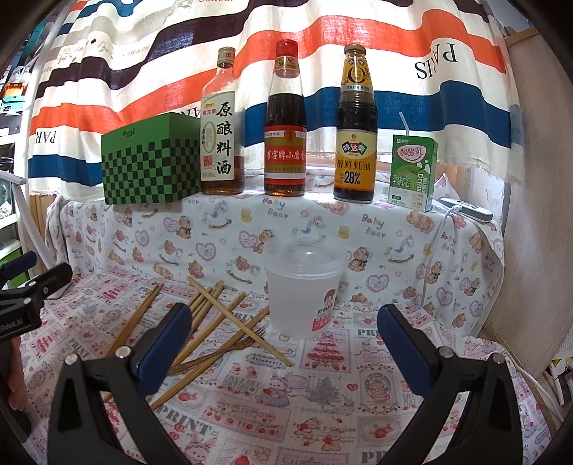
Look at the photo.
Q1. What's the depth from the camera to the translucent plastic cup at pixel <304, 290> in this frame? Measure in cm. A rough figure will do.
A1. 21

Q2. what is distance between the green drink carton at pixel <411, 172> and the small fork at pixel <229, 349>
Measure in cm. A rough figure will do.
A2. 33

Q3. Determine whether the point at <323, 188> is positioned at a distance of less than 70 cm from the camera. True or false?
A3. True.

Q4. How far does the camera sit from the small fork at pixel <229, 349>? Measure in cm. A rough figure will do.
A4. 21

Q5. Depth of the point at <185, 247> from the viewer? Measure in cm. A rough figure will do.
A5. 33

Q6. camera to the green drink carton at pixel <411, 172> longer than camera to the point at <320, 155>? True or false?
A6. False.

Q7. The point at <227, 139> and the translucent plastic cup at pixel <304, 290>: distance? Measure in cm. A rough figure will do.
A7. 23

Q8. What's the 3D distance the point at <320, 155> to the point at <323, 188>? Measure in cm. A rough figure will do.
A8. 6

